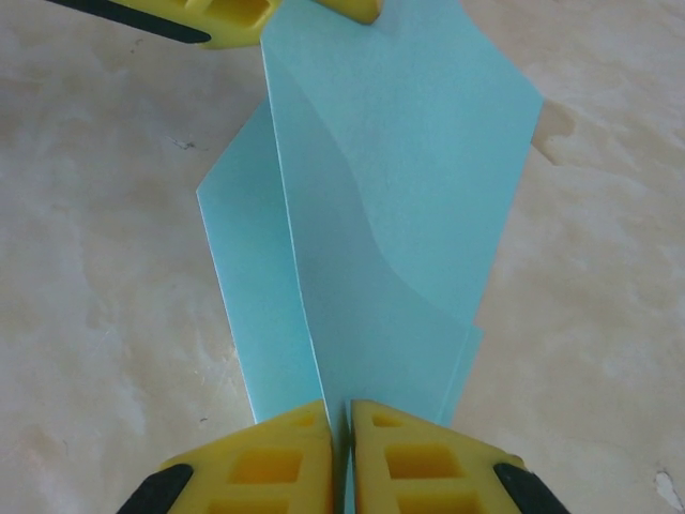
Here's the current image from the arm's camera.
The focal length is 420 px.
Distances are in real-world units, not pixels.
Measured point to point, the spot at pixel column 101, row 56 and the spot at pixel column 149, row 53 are 2 centimeters apart.
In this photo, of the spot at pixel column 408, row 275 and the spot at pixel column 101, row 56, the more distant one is the spot at pixel column 101, row 56.
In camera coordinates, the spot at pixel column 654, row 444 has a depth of 11 centimeters.
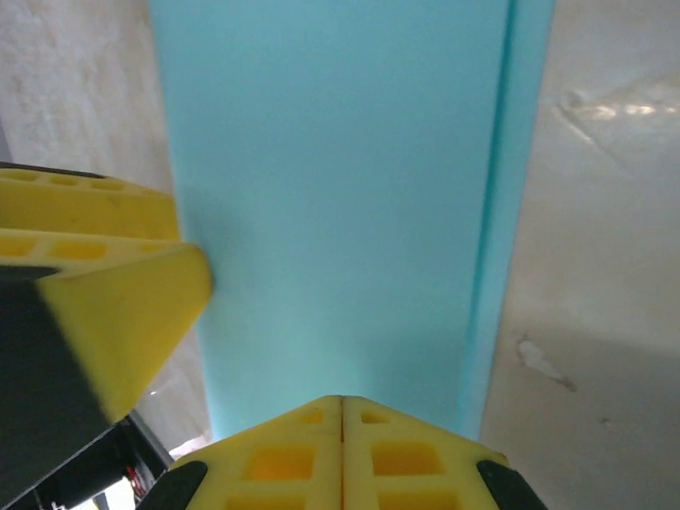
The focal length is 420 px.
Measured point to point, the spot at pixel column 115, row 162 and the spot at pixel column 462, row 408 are 22 centimeters apart.
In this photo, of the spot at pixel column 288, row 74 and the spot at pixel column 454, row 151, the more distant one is the spot at pixel column 288, row 74.
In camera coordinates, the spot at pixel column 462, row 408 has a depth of 9 centimeters.
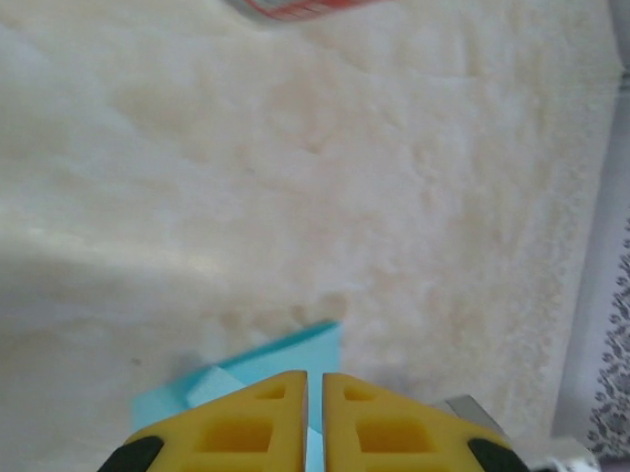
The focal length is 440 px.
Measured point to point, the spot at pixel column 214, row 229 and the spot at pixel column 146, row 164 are 3 centimeters apart.
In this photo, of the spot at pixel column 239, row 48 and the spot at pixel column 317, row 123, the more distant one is the spot at pixel column 317, row 123.
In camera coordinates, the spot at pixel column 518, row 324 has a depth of 43 centimeters.
